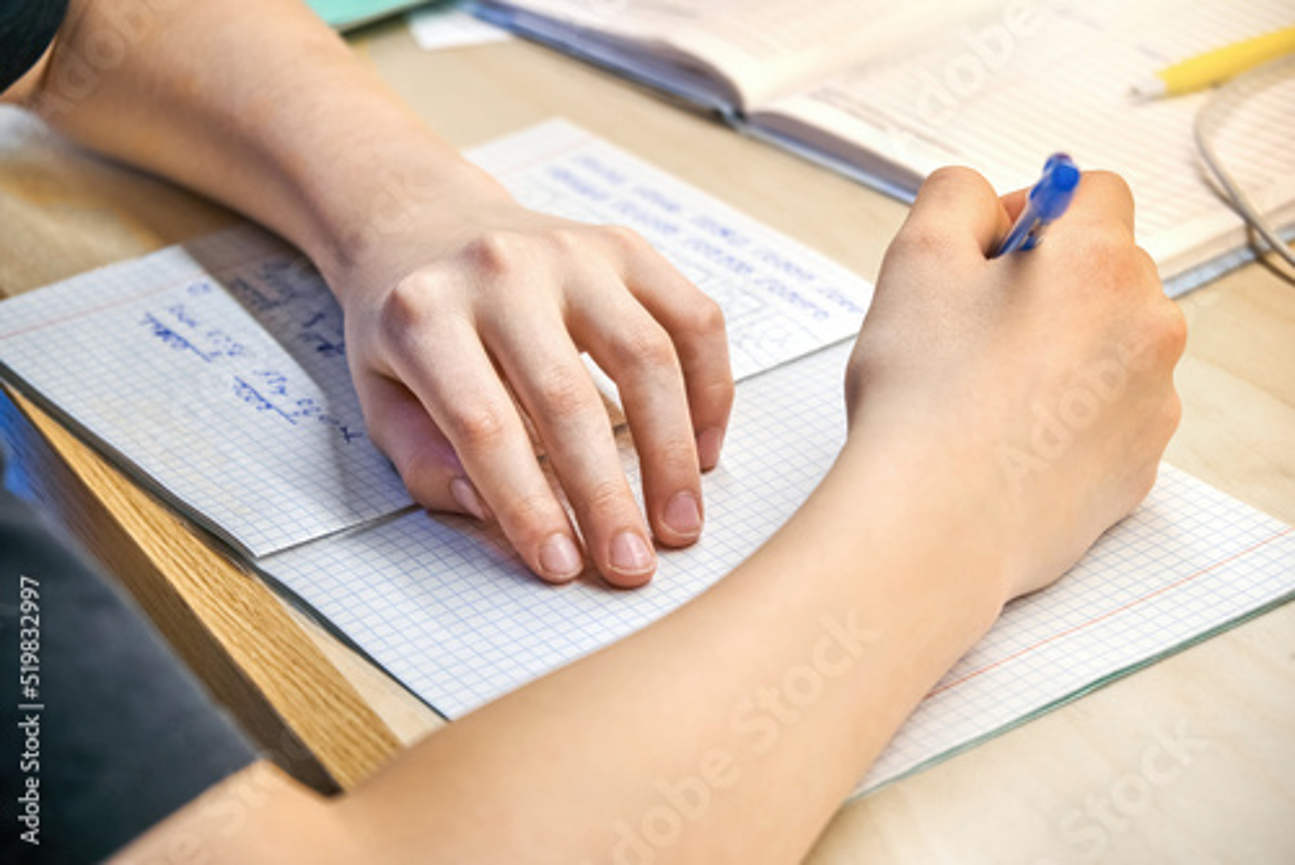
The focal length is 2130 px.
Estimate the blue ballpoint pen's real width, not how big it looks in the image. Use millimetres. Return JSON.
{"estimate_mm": 9}
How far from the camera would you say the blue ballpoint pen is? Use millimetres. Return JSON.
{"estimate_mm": 574}
